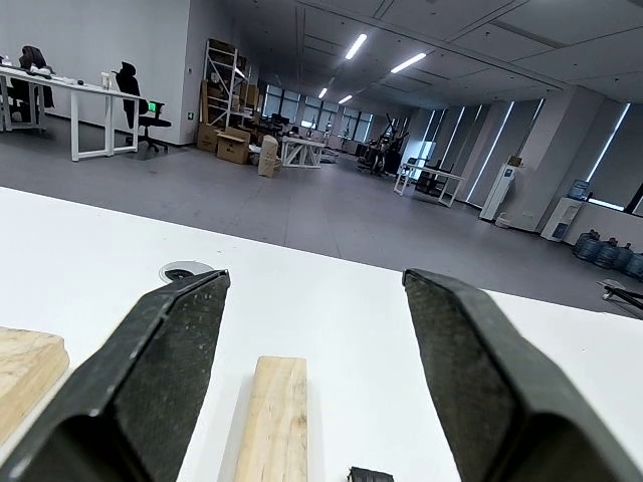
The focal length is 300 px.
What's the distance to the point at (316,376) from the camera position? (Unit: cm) Its depth is about 24.1 cm.
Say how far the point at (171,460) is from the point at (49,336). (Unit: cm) 16.6 cm or so.
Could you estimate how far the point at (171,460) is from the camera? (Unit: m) Looks like 0.068 m.
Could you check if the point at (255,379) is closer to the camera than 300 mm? Yes.
